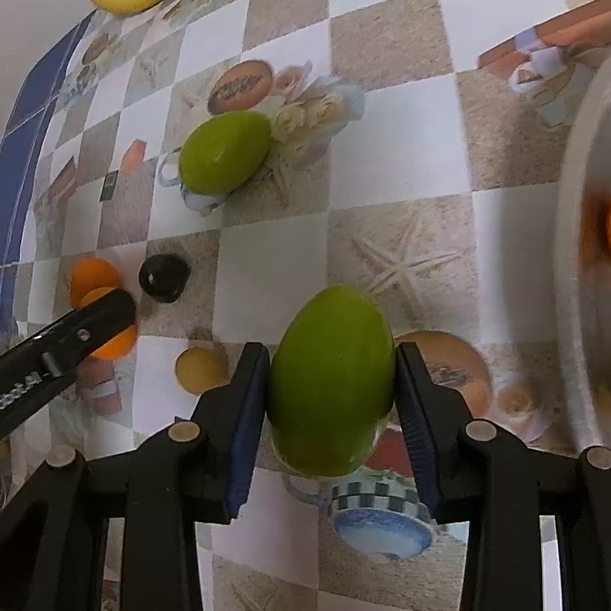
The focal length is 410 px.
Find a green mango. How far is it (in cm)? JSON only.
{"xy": [334, 364], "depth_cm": 10.1}
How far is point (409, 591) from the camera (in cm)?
12.7
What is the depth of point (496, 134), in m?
0.16
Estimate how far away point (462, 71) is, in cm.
17.2
